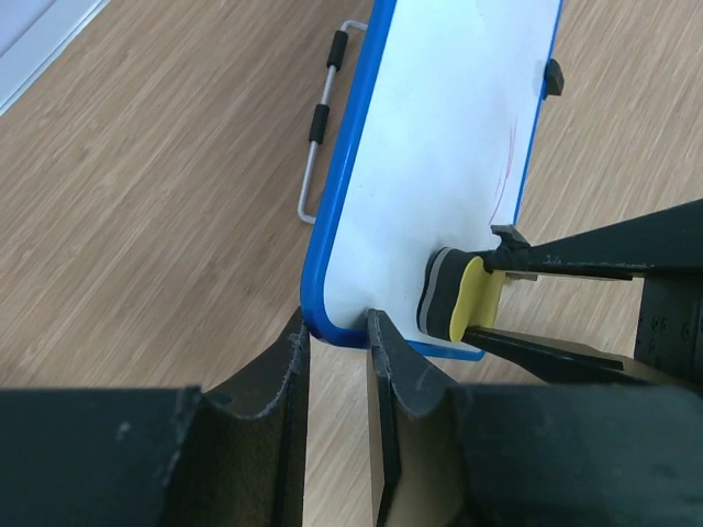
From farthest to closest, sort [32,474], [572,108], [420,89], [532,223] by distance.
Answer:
[572,108]
[532,223]
[420,89]
[32,474]

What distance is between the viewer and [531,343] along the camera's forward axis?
16.7 cm

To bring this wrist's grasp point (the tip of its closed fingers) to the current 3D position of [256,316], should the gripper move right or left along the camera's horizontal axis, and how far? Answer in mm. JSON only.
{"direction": "left", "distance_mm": 59}

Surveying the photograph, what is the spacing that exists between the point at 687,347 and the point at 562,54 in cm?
30.0

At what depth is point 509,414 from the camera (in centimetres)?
3.8

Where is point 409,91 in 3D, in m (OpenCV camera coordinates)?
(0.021, -0.064, 0.157)

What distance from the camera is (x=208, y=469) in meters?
0.043

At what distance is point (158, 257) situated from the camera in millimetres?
272

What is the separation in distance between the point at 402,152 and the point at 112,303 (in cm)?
20.6

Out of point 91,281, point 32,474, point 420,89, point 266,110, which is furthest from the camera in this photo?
point 266,110

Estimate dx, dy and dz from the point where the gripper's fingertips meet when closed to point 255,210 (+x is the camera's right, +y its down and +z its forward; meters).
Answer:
(-0.061, -0.055, 0.138)

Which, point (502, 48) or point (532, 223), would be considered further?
point (532, 223)

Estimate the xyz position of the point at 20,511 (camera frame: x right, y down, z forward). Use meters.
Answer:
(-0.022, 0.016, 0.028)

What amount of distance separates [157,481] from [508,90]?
262 mm

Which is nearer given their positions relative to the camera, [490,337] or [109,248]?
[490,337]

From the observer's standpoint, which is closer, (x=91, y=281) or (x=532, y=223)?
(x=91, y=281)

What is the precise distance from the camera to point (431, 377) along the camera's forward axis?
87mm

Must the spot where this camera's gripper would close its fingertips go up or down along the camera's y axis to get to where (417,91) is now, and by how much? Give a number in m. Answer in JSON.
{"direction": "up", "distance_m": 0.084}

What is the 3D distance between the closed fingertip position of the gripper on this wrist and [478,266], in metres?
0.071

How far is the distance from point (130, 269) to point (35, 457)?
26.4 centimetres

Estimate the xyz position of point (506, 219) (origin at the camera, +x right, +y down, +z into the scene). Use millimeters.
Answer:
(97, -30, 271)

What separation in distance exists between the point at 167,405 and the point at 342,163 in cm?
10.4

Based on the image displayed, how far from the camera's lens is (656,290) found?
0.572ft

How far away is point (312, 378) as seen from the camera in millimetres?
281

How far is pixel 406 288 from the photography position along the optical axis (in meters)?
0.175

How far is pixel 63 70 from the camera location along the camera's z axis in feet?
0.906

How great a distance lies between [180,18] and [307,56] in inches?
3.54
